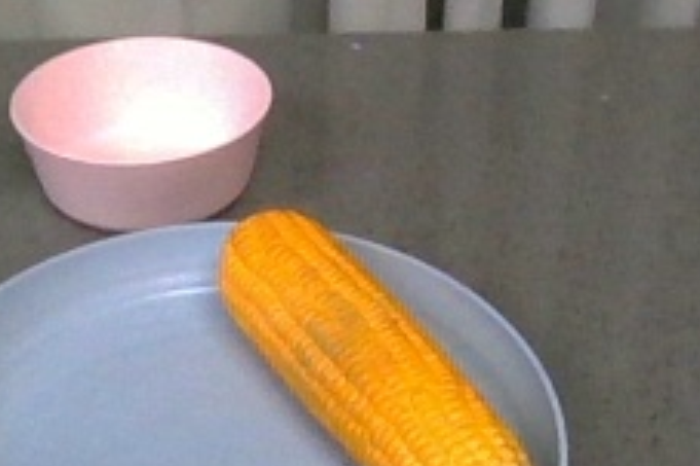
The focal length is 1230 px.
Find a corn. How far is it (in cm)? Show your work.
Pixel: (356, 356)
Endpoints: (325, 423), (424, 331)
Apparent size = √((424 − 325)² + (423 − 331)²) = 135 px
Real size ≈ 4.6 cm
Distance from the camera = focal length × real size / apparent size = 1230 × 4.6 / 135 = 41.9 cm
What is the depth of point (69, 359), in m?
0.47
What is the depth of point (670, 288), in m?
0.53
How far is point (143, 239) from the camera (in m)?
0.51
